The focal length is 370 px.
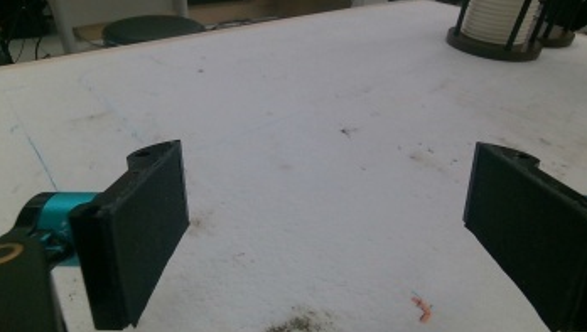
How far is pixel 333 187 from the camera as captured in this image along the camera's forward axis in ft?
0.675

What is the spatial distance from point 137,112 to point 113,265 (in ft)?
0.728

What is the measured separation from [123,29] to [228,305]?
1.170 metres

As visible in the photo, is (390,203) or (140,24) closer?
(390,203)

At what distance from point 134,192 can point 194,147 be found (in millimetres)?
162

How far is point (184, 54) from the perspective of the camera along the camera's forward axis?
1.196 feet

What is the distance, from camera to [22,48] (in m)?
1.744

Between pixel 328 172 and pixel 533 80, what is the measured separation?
0.918ft

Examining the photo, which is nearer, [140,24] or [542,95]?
[542,95]

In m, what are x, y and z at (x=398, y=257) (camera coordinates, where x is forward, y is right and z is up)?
(0.167, 0.048, -0.041)

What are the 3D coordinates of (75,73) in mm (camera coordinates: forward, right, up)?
(312, -188, 80)

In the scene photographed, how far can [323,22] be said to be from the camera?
0.495 m

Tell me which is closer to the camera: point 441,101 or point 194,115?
point 194,115

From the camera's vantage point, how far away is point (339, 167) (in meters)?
0.221

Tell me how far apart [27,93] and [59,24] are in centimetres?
148.4

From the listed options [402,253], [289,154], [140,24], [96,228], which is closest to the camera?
[96,228]

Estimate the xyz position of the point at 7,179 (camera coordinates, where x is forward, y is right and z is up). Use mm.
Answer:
(196, -154, -7)

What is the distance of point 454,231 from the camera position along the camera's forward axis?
0.182m

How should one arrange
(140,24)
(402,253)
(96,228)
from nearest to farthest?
(96,228) → (402,253) → (140,24)

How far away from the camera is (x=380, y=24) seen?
1.644ft

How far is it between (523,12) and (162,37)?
93.7 cm

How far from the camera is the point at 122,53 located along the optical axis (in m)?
0.357

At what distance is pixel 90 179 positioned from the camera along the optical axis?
0.654 ft
